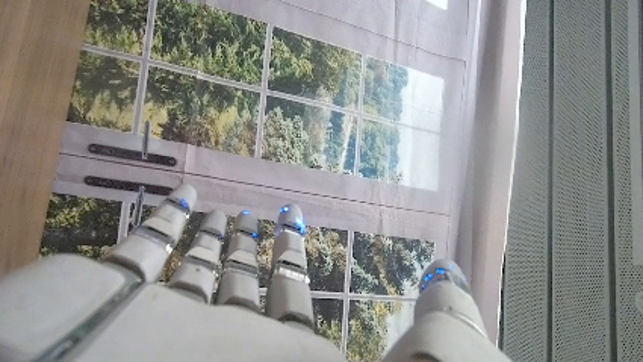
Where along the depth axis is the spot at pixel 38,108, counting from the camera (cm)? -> It's 39.5 centimeters away.
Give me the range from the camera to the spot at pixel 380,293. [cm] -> Estimated at 65.5 centimeters.
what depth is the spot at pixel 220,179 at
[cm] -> Maybe 56.2 centimeters.
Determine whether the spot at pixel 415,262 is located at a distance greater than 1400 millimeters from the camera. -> No.
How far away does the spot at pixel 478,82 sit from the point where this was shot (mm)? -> Somewhere near 827 millimeters.
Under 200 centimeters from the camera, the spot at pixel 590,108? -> Yes.
